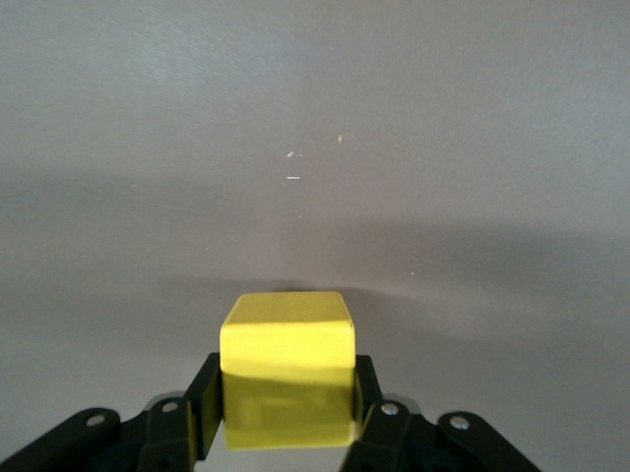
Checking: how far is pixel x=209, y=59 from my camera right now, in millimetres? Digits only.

194

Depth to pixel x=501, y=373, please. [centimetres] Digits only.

22

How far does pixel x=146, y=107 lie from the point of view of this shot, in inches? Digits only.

8

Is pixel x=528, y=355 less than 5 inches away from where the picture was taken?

No

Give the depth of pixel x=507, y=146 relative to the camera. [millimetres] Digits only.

192

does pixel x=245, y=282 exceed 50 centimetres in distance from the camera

No

